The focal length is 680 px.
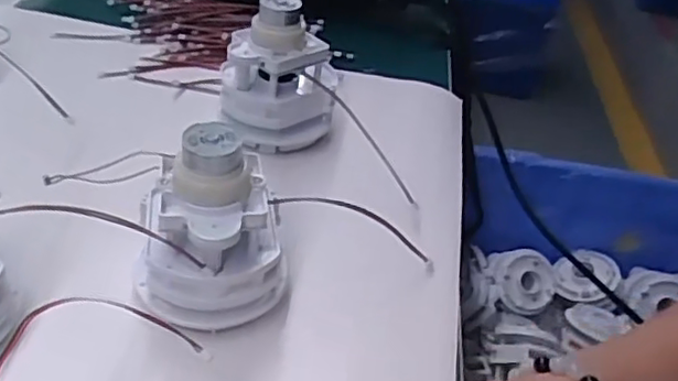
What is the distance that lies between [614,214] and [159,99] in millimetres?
562

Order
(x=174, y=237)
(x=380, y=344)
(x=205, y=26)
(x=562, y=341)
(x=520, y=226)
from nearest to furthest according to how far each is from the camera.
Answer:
(x=174, y=237)
(x=380, y=344)
(x=205, y=26)
(x=562, y=341)
(x=520, y=226)

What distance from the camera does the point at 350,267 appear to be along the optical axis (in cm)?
33.2

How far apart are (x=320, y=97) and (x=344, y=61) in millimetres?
112

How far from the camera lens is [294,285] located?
12.59 inches

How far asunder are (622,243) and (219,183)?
671 millimetres

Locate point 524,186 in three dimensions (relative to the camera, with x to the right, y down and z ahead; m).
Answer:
(0.203, -0.005, 0.772)

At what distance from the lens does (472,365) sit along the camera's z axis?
685mm

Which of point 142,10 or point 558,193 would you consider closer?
point 142,10

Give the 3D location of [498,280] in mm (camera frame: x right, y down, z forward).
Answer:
(176, 99, 779)

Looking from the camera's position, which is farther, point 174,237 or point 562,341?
point 562,341

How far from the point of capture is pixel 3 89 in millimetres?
396

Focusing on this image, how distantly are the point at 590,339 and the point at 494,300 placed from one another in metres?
0.10

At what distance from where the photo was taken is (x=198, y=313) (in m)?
0.28

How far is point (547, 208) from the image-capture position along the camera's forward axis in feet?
2.61

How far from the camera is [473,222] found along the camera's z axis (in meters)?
0.80

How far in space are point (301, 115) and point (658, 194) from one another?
1.771ft

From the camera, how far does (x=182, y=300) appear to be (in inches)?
11.01

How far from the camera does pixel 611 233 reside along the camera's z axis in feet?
2.67

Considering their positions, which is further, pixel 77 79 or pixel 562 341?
pixel 562 341

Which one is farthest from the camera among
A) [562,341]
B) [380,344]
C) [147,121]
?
[562,341]

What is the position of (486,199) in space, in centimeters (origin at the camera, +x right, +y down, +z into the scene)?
(16.5, 1.0, 78.7)

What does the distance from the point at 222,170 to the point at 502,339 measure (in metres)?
0.51
